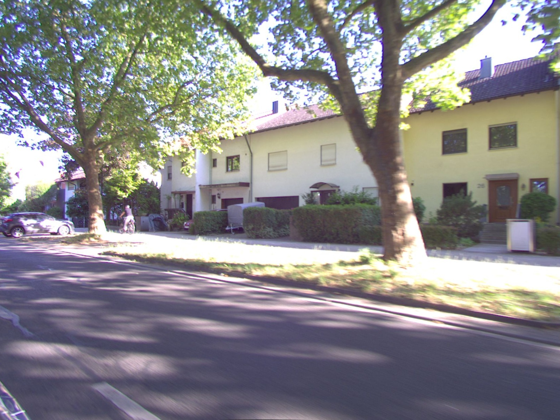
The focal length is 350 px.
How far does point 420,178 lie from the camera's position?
19.7m

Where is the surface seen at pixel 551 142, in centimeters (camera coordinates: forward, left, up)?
(1625, -1223, 294)

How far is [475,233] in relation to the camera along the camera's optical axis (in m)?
15.8

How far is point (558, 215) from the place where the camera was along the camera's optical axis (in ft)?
52.6

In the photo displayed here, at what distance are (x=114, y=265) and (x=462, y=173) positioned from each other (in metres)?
16.8

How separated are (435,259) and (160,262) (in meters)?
7.19

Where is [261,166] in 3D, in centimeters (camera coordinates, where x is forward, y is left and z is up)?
(2520, 135, 303)

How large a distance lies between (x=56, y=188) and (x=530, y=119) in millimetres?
50243

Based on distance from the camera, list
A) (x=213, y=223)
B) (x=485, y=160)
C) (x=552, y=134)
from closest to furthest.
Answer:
(x=552, y=134), (x=485, y=160), (x=213, y=223)

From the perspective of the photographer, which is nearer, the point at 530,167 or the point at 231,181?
the point at 530,167

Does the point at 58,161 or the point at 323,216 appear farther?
the point at 58,161

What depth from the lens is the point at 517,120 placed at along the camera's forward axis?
17.0 metres

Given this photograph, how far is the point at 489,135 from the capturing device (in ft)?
58.1

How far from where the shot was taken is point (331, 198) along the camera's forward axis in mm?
19272

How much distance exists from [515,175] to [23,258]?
20.2 metres

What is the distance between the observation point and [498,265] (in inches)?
344

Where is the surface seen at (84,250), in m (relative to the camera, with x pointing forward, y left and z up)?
(13.52, 7.76, -1.57)

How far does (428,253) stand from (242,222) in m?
15.7

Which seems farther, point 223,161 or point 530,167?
point 223,161

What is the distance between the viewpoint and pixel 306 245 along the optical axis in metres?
15.2

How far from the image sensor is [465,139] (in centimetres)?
1845

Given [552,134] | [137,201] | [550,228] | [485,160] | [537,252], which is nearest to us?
[537,252]

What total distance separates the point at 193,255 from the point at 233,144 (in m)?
17.6
